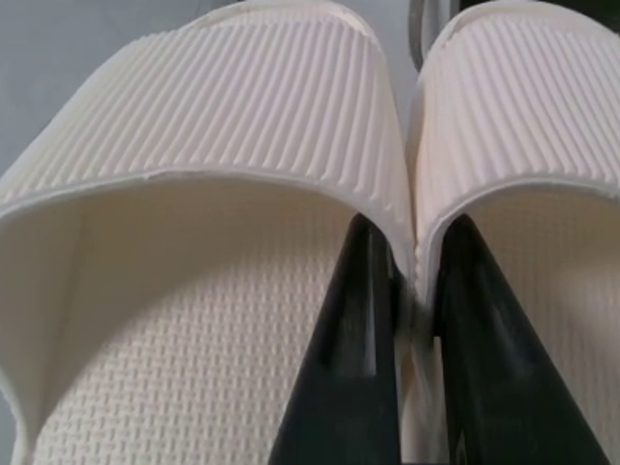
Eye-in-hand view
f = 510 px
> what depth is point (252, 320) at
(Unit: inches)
7.7 in
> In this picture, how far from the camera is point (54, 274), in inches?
7.4 in
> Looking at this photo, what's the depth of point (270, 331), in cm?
19.4 cm
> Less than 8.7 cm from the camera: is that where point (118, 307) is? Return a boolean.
false
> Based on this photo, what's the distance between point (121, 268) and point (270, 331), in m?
0.061 m
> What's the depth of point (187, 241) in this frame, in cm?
20.9 cm
